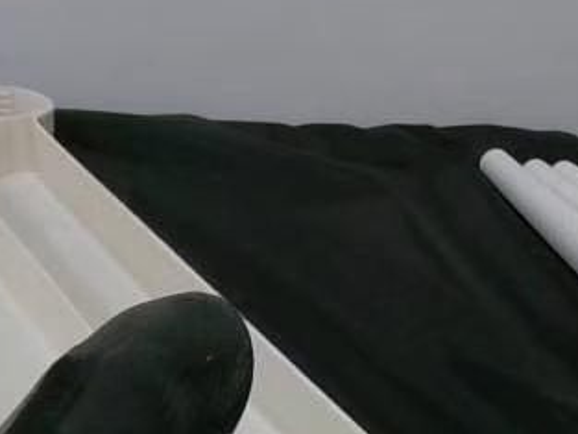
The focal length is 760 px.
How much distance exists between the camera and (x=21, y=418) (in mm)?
70

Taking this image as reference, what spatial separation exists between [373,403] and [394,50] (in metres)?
0.370

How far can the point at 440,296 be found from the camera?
1.194ft

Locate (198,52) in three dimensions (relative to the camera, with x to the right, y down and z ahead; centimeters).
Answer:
(-6.2, -11.6, 55.0)

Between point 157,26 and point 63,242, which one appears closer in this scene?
point 63,242

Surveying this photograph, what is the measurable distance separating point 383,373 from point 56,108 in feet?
1.113

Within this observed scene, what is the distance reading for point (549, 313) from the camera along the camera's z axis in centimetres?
36.1

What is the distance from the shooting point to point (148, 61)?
54.4 centimetres

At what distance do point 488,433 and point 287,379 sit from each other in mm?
80

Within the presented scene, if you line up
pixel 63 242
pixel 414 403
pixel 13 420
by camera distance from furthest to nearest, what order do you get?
pixel 63 242 > pixel 414 403 > pixel 13 420

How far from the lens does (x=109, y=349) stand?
79mm

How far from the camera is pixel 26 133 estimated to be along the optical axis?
42.2 centimetres

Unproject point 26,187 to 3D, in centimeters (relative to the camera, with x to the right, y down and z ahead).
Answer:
(-13.2, -1.5, 40.6)

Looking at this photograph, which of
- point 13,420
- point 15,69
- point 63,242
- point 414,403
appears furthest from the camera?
point 15,69

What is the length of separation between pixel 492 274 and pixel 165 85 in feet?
0.926

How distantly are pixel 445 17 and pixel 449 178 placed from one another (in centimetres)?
14.8

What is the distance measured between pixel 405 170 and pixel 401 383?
249 millimetres

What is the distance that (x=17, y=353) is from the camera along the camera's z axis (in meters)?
0.289

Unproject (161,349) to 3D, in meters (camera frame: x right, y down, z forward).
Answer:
(-0.014, 0.014, 0.083)

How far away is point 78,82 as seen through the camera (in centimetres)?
53.8

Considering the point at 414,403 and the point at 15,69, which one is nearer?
the point at 414,403

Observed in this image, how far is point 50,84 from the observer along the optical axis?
0.534 metres

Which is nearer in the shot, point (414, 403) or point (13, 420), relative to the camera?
point (13, 420)
